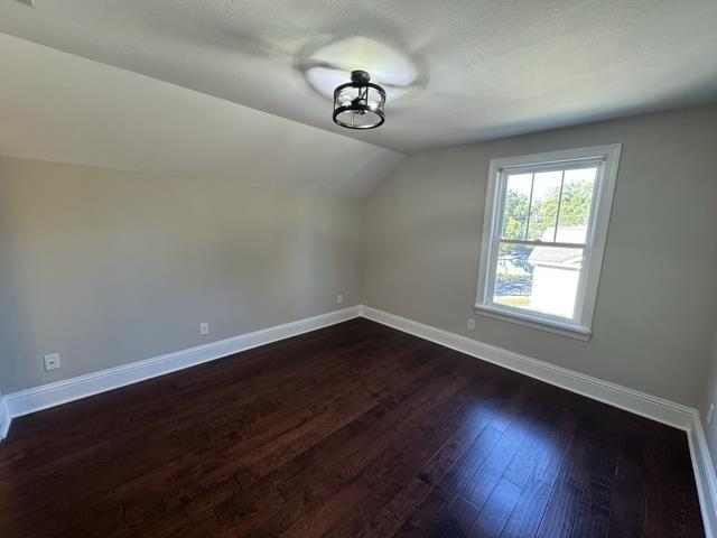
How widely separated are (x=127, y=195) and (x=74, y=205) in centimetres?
34

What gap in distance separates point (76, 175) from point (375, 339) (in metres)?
3.23

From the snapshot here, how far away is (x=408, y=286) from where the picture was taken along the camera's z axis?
3.99m

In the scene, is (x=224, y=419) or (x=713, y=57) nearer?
(x=713, y=57)

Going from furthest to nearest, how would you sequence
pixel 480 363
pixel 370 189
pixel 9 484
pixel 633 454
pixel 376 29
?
pixel 370 189 → pixel 480 363 → pixel 633 454 → pixel 9 484 → pixel 376 29

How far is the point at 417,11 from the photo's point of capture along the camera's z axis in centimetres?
120

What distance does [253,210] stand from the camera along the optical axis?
3.23 meters

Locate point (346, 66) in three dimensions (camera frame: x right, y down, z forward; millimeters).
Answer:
(-65, -1120, 1639)

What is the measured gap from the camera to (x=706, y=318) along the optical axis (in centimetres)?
212

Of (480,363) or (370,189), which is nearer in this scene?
(480,363)

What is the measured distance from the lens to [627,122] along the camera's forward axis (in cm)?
229

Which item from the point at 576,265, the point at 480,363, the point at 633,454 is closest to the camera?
the point at 633,454

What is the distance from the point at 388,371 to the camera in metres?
2.98

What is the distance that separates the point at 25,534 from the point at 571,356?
12.4 feet

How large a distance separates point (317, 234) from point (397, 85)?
2.30m

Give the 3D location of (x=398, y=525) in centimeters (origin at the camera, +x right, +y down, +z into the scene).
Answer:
(20, 128, 148)

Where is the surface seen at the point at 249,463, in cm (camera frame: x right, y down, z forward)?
(-67, 120, 182)

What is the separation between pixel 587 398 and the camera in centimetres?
260

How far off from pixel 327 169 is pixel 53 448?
3203mm

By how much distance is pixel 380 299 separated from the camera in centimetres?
439

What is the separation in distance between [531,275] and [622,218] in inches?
33.4

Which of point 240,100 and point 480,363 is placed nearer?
point 240,100

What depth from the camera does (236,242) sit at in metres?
3.15
